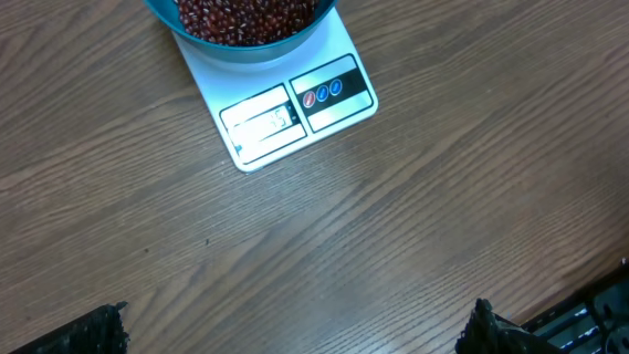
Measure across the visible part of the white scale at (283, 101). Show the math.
Actual size: about 15.2 cm
Opposite edges: (208, 106), (351, 39)
Size in the image = sqrt((351 - 208)^2 + (106 - 39)^2) = 158 px
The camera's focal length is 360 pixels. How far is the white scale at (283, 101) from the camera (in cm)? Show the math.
Distance from the camera = focal length * actual size / size in the image = 360 * 15.2 / 158 = 34.6 cm
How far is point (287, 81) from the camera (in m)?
0.340
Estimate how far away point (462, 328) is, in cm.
35.5
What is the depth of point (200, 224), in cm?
34.6
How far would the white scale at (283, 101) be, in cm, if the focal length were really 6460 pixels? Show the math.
Distance from the camera = focal length * actual size / size in the image = 6460 * 15.2 / 158 = 621.5 cm
